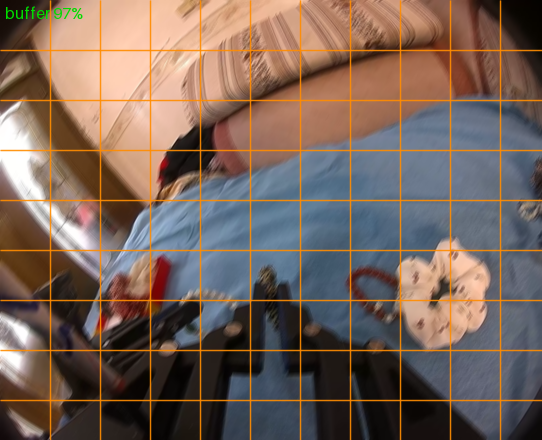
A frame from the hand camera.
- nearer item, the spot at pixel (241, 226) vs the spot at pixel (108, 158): the spot at pixel (241, 226)
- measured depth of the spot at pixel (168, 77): 0.646 m
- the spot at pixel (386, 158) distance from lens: 0.288 m
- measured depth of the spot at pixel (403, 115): 0.348 m
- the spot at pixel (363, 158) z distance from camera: 0.321 m
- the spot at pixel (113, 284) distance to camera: 0.355 m
